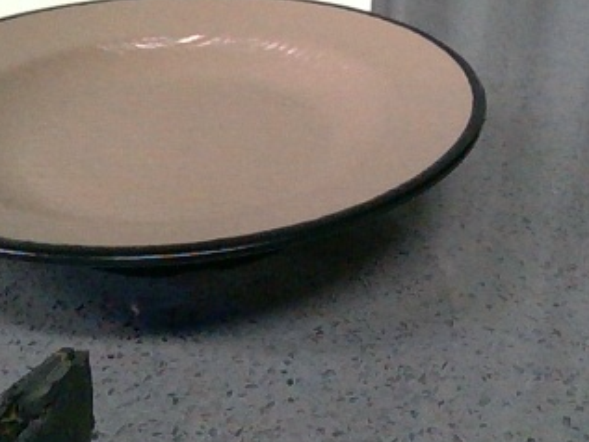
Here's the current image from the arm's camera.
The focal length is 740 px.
Is it the point at (104, 346) or the point at (543, 177) that's farther from the camera? -> the point at (543, 177)
What depth would a depth sensor at the camera report for the point at (212, 23)? In inches, please. Round it. -> about 14 in
Range to the point at (361, 260)? In inches, please. Round it. -> about 10 in
Distance of the point at (194, 409) from the lens? In inches, please. Round it. -> about 8 in
From the camera, how far is the point at (21, 316)? In inches, please. Round it. -> about 9 in
Taking depth into account, what's the distance between the point at (21, 316) and the point at (212, 23)? In inches, please. Round it. -> about 7 in
The point at (478, 431) closer than 5 in to the lens? -> no
